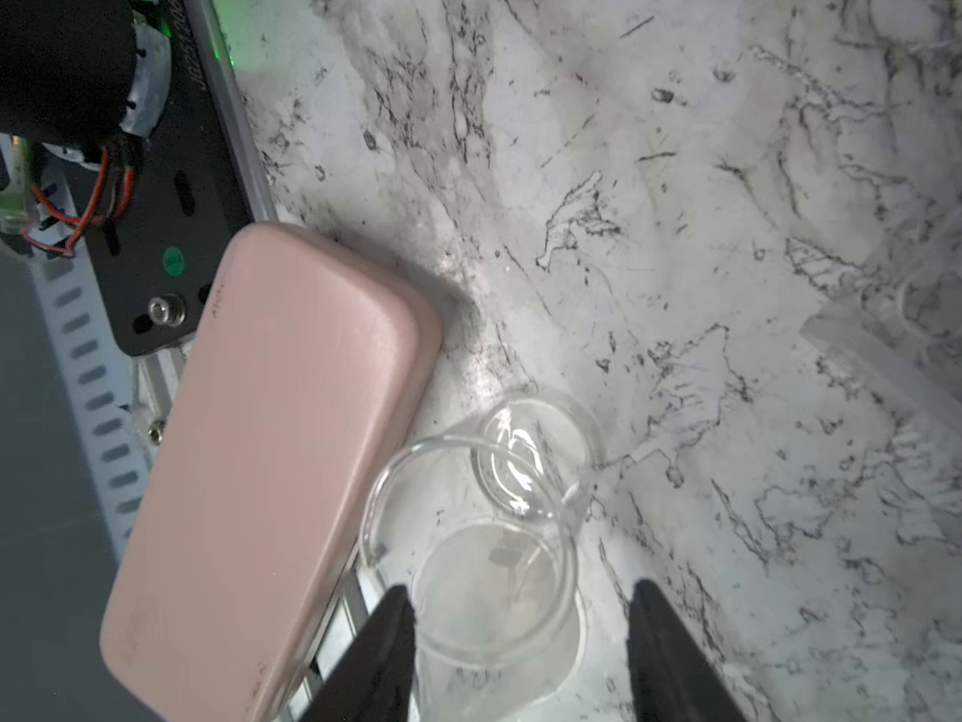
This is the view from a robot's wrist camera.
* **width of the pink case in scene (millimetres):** 70
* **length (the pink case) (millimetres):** 163
